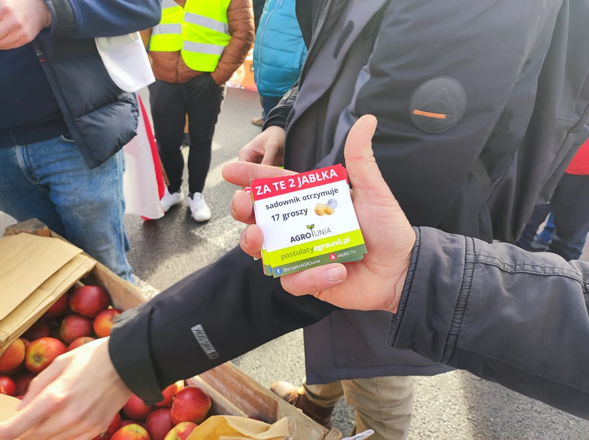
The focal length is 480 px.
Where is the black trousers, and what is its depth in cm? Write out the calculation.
Pixel: (173, 124)
Edge pixels: (187, 82), (188, 190)
Size in the image = √((188 − 187)² + (190 − 82)²) = 108 px
Real size ≈ 73.1 cm
Depth = focal length × real size / size in the image = 480 × 73.1 / 108 = 324.9 cm
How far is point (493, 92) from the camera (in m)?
0.98
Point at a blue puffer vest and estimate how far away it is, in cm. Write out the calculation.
Pixel: (88, 98)
Edge pixels: (56, 39), (116, 151)
Size in the image = √((116 − 56)² + (151 − 39)²) = 127 px
Real size ≈ 44.3 cm
Depth = focal length × real size / size in the image = 480 × 44.3 / 127 = 167.4 cm
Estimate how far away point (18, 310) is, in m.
1.52
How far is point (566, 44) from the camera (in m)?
1.06
